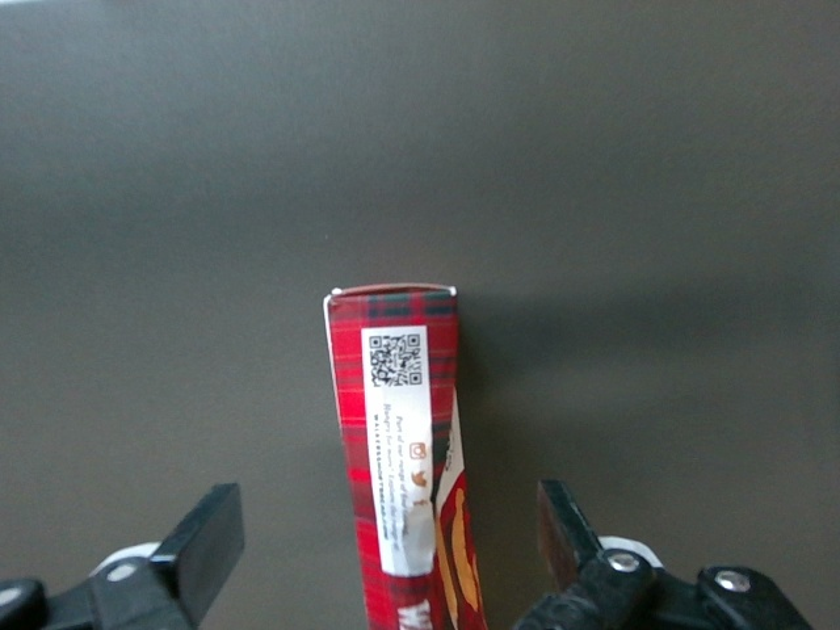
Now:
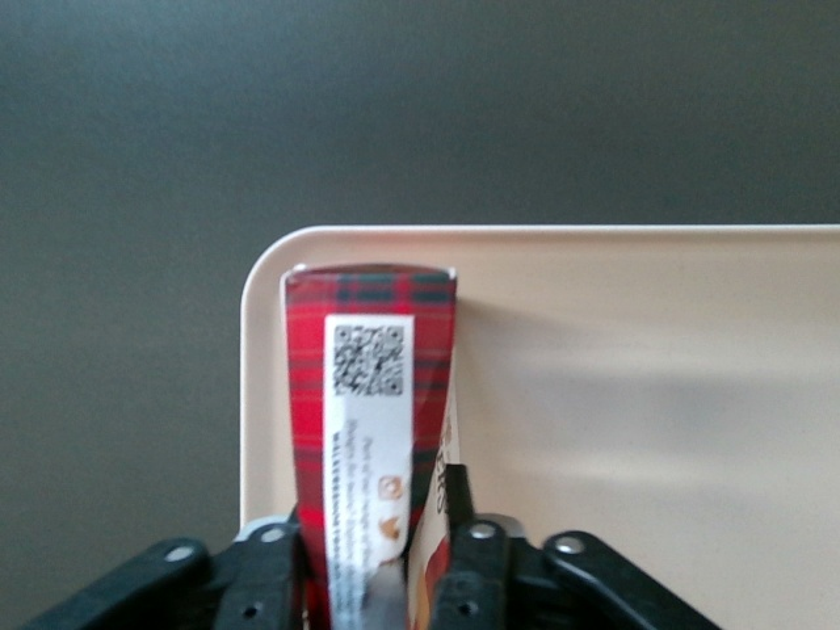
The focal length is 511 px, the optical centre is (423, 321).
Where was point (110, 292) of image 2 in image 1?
[705, 317]
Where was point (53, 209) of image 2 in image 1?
[639, 254]
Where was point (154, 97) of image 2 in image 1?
[711, 139]
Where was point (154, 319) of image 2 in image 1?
[748, 333]
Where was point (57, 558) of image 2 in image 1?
[702, 550]
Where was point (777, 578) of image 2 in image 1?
out of view
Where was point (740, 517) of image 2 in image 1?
out of view
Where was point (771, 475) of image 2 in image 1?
out of view
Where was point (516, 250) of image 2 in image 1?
out of view
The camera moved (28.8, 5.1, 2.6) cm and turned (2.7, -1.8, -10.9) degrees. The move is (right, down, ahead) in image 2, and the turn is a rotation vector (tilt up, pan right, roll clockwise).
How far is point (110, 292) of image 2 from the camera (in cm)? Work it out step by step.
Match in image 1: (705, 317)
Lens distortion: small
Corrected for the turn = (705, 317) rotated by (-2.7, 1.8, 10.9) degrees = (720, 397)
Parallax in x = 720 − 110 = 610 px
Pixels from centre = 720 − 423 = 297 px
Depth = (focal length × move right − pixels from centre × move ahead) / parallax = (511 × 28.8 − 297 × 2.6) / 610 = (14716.8 − 772.2) / 610 = 13944.6 / 610 = 22.9 cm
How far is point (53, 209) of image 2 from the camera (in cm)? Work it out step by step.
Match in image 1: (639, 254)
Lens distortion: small
Corrected for the turn = (639, 254) rotated by (-2.7, 1.8, 10.9) degrees = (664, 321)
Parallax in x = 664 − 53 = 611 px
Pixels from centre = 664 − 423 = 241 px
Depth = (focal length × move right − pixels from centre × move ahead) / parallax = (511 × 28.8 − 241 × 2.6) / 611 = (14716.8 − 626.6) / 611 = 14090.2 / 611 = 23.1 cm
